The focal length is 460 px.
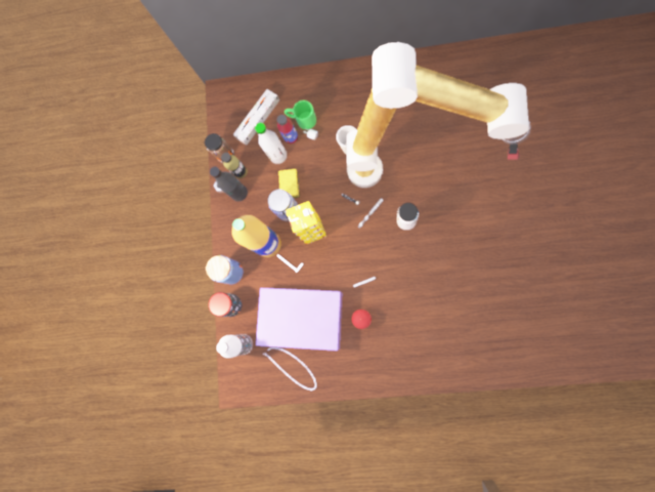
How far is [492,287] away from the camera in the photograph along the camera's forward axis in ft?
4.676

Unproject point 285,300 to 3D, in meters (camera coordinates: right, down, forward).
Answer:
(-0.132, 0.170, 1.437)

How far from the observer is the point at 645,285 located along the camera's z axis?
1.370 metres

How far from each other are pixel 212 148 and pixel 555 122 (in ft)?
3.617

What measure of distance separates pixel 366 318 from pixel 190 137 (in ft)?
4.995

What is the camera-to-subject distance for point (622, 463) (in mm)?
1917

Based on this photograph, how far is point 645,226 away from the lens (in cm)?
139.7

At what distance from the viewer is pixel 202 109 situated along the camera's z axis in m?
2.434

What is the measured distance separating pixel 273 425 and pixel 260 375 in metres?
0.770

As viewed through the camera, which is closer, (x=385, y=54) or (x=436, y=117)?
(x=385, y=54)

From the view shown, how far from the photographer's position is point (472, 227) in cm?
146.3

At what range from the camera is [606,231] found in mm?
1409

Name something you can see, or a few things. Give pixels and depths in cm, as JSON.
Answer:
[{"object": "bottle", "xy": [234, 345], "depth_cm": 134.5}, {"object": "box", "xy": [306, 222], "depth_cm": 132.4}, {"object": "jar", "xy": [407, 215], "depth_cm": 136.9}]

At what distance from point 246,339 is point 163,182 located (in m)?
1.283

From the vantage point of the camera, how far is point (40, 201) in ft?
8.104

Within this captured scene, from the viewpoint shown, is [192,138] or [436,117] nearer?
[436,117]

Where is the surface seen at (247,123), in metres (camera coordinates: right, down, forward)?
(-0.274, -0.418, 1.581)

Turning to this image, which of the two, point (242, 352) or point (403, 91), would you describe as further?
point (242, 352)
